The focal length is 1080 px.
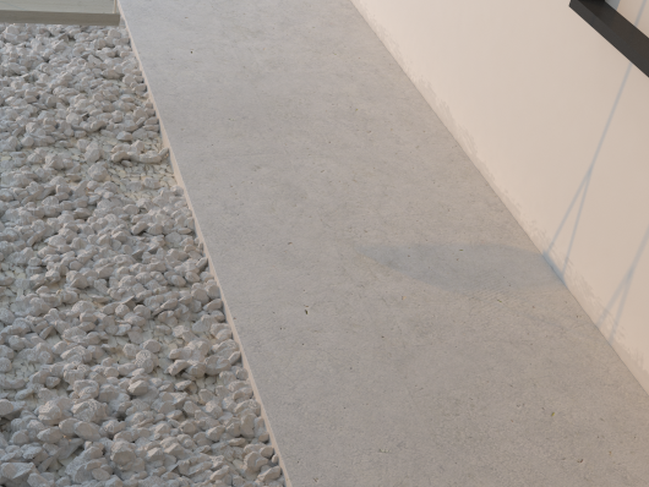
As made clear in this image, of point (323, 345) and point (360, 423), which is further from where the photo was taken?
point (323, 345)

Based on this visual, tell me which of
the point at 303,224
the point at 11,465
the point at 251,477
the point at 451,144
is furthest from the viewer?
the point at 451,144

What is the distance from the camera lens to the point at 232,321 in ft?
9.66

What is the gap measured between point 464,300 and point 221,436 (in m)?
0.96

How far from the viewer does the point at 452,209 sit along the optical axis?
3.65 metres

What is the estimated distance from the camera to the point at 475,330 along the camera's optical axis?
3.10 meters

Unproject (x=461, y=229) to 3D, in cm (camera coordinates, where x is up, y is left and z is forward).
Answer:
(4, -44, 356)

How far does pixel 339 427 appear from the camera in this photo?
2.66 m

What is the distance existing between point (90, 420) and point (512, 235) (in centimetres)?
163

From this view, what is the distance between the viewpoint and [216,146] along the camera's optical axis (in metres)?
3.74

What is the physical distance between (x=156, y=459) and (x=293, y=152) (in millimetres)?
1582

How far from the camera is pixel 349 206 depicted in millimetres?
3559

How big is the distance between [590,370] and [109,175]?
5.38 ft

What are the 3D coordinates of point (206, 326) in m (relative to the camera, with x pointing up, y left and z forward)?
(-0.23, 0.33, 2.97)

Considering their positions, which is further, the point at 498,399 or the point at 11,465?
the point at 498,399

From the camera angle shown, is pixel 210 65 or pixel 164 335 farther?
pixel 210 65

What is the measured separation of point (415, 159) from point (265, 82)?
2.34 ft

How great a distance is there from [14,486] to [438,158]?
212 cm

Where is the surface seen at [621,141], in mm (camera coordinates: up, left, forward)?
(279, -821, 3124)

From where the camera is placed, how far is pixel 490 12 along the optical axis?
3838 mm

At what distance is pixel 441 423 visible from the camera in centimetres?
274

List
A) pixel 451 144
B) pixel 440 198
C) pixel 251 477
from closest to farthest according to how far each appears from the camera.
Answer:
pixel 251 477 → pixel 440 198 → pixel 451 144

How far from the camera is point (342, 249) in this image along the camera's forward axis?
334cm
